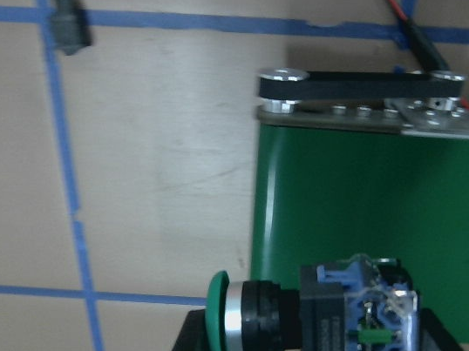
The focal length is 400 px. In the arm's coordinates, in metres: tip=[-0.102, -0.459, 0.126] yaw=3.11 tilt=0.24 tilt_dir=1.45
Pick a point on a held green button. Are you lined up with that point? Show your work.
Held green button: pixel (317, 330)
Where the gripper would land: (307, 324)
Offset right in the picture: about 0.002 m
Offset up in the picture: about 0.018 m
Picture right, in the arm's axes = (cos(yaw), sin(yaw)) = (cos(3.11), sin(3.11)) = (-1.000, 0.032)
Picture up, in the arm's axes = (-sin(yaw), cos(yaw)) = (-0.032, -1.000)
Move = offset right * picture right + offset up * picture up = 0.002 * (-1.000, 0.032) + 0.018 * (-0.032, -1.000) = (-0.003, -0.018) m
New position = tip + move = (-0.102, -0.459) + (-0.003, -0.018) = (-0.105, -0.477) m
Length of the move = sqrt((-0.003)^2 + (-0.018)^2) = 0.018 m
Lined up (within 0.02 m)? 0.018 < 0.02, so yes
